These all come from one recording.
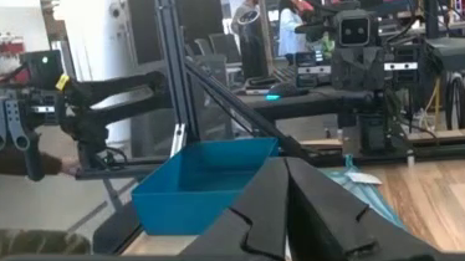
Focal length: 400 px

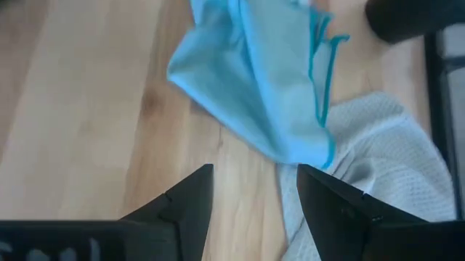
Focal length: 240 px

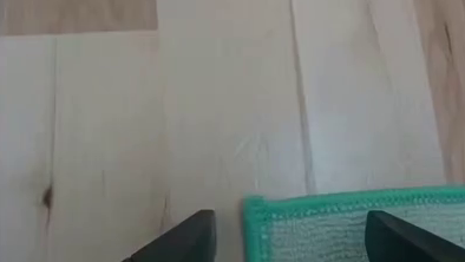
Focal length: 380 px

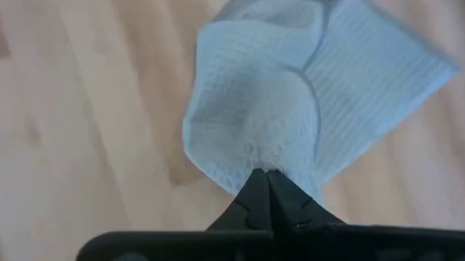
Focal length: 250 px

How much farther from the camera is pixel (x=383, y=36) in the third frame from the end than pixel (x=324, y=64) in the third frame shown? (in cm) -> 22.3 centimetres
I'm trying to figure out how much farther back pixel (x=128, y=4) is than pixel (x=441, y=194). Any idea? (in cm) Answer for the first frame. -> ~349.7 centimetres
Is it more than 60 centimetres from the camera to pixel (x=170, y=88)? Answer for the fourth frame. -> No
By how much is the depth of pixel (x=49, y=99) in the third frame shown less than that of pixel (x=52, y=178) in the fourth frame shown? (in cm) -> 10.5 centimetres
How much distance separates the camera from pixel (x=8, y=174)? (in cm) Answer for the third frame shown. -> ~9.7 centimetres
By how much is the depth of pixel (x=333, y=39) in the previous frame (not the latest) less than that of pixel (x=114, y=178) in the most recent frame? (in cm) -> 10.2 centimetres
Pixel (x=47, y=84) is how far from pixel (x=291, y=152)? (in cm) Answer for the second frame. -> ~22.0 centimetres
